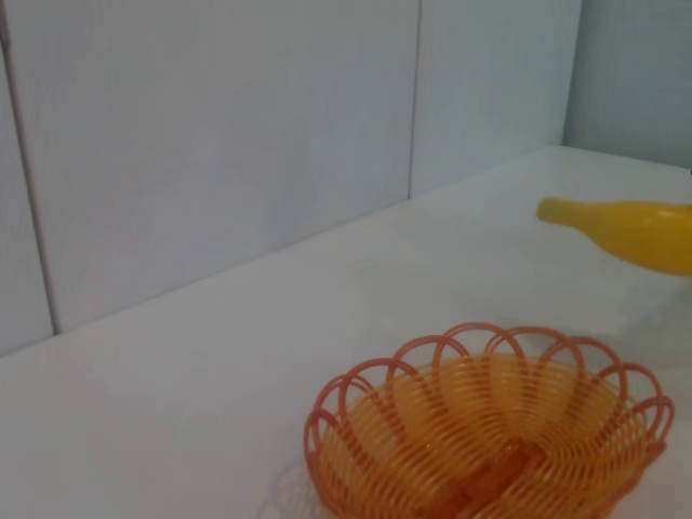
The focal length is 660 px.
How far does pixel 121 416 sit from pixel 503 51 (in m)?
0.59

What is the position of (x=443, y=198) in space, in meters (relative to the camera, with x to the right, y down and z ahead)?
(0.112, -0.069, 0.702)

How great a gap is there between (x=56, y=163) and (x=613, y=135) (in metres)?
0.75

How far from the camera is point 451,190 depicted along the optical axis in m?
0.73

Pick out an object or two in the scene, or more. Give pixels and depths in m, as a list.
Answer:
- pale panelled wall (217, 130): 0.477 m

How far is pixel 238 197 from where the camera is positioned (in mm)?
511

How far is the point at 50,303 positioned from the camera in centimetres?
42.1

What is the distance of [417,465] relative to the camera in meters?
0.31

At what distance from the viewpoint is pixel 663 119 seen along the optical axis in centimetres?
85.1

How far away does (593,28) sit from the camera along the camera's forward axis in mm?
878

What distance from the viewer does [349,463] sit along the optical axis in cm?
29.1

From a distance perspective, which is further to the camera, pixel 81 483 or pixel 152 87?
pixel 152 87

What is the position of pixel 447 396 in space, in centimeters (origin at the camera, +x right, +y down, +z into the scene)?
(5.5, 6.8, 33.5)

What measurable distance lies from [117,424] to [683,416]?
0.30 m

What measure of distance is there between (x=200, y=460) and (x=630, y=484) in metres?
0.19

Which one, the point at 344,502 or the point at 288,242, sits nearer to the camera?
the point at 344,502

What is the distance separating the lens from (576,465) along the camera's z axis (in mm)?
305

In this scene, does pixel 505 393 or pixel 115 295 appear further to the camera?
pixel 115 295
